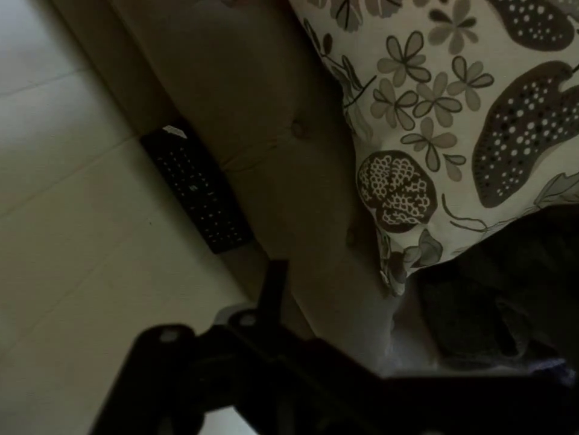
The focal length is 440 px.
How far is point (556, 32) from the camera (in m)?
0.418
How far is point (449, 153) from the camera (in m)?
0.465
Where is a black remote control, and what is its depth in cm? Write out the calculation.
Pixel: (197, 189)
Edges: (162, 128), (239, 246)
Size in pixels = sqrt((239 - 162)^2 + (246 - 128)^2) = 141 px
True size ≈ 15.8 cm
Distance = focal length * true size / size in pixels = 440 * 15.8 / 141 = 49.3 cm
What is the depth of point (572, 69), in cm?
43.3
